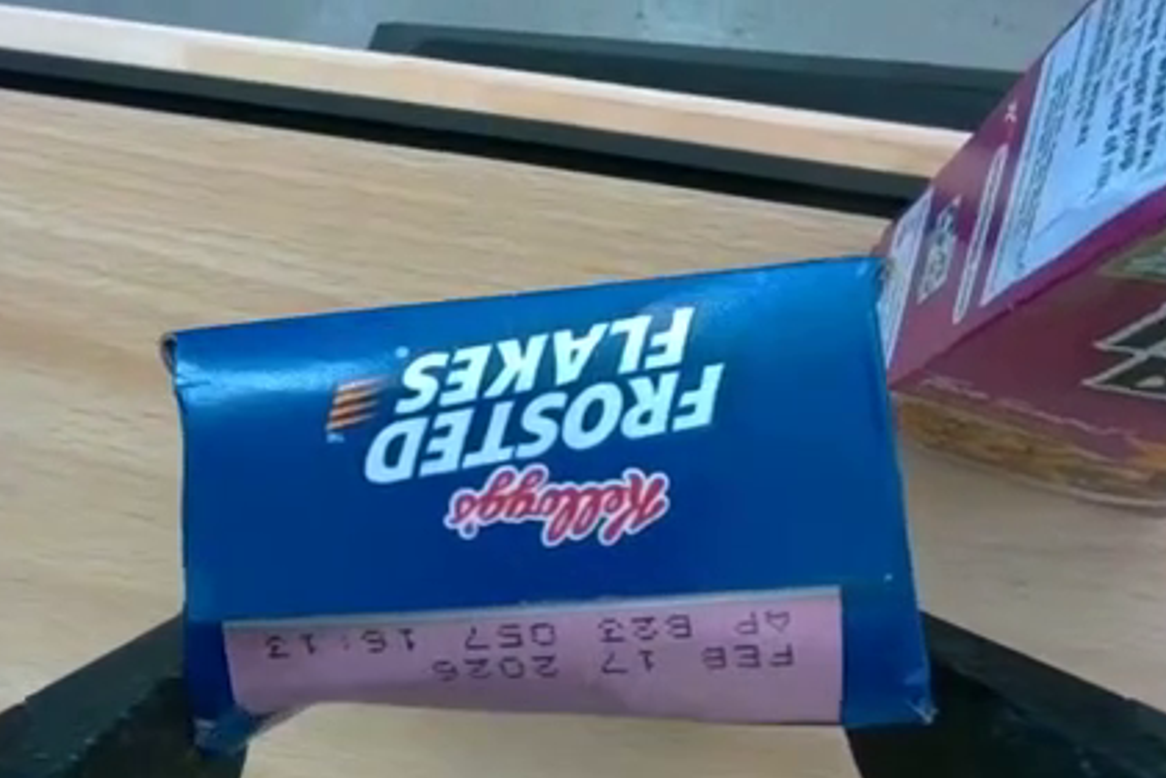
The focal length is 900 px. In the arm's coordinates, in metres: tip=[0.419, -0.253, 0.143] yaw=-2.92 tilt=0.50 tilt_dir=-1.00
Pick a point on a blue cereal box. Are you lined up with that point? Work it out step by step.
Blue cereal box: at (535, 519)
Going straight down, the gripper lands at: (566, 646)
Gap right in the picture ≈ 0.002 m
Gap up in the picture ≈ 0.012 m
Picture right, in the arm's axes = (cos(yaw), sin(yaw)) = (cos(-2.92), sin(-2.92)) = (-0.976, -0.220)
Picture up, in the arm's axes = (-sin(yaw), cos(yaw)) = (0.220, -0.976)
Move = gap right × picture right + gap up × picture up = 0.002 × (-0.976, -0.220) + 0.012 × (0.220, -0.976) = (0.001, -0.012) m
Goal = tip + move = (0.419, -0.253) + (0.001, -0.012) = (0.420, -0.265) m
Length of the move = √(0.001² + (-0.012)²) = 0.012 m
Lined up (within 0.02 m)? 0.012 < 0.02, so yes
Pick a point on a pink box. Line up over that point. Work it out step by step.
Pink box: at (1153, 269)
Going straight down, the gripper lands at: (566, 646)
Gap right in the picture ≈ 0.063 m
Gap up in the picture ≈ 0.040 m
Picture right, in the arm's axes = (cos(yaw), sin(yaw)) = (cos(-2.92), sin(-2.92)) = (-0.976, -0.220)
Picture up, in the arm's axes = (-sin(yaw), cos(yaw)) = (0.220, -0.976)
Move = gap right × picture right + gap up × picture up = 0.063 × (-0.976, -0.220) + 0.040 × (0.220, -0.976) = (-0.053, -0.053) m
Goal = tip + move = (0.419, -0.253) + (-0.053, -0.053) = (0.366, -0.306) m
Length of the move = √((-0.053)² + (-0.053)²) = 0.075 m
Lined up already (within 0.02 m)? 0.075 ≥ 0.02, so no
